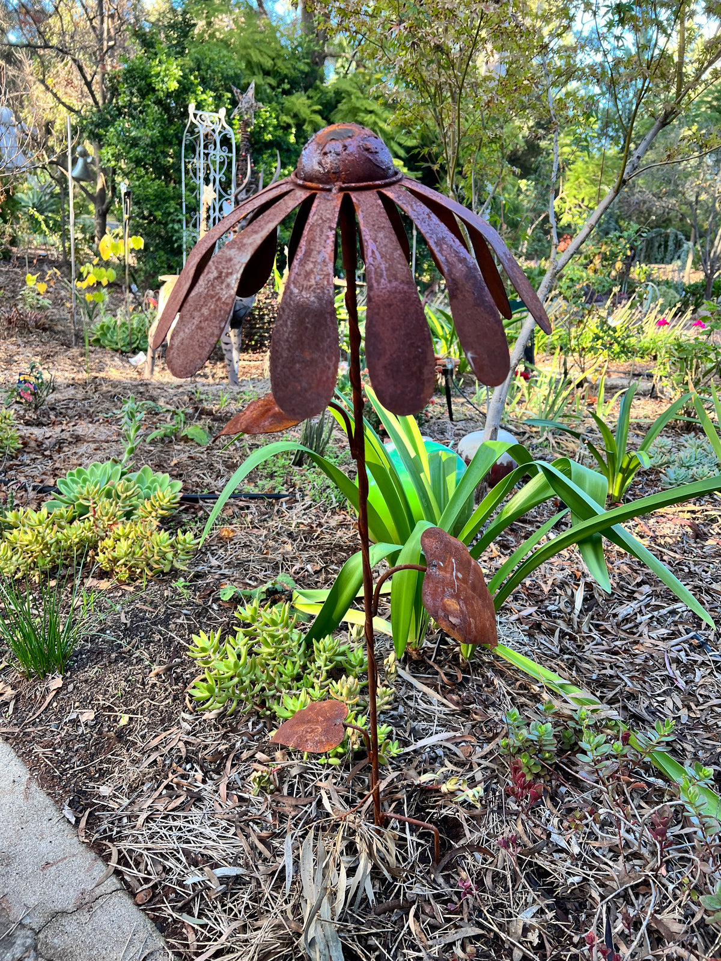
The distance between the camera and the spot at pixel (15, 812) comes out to 1303 millimeters.
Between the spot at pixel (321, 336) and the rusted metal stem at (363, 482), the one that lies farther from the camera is the rusted metal stem at (363, 482).
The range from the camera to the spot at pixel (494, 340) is 758 millimeters.
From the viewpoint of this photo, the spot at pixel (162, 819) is 1256 millimeters away.
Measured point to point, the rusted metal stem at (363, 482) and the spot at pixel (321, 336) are 274 millimeters apart.
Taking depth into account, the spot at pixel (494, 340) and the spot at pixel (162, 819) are 990 millimeters apart.
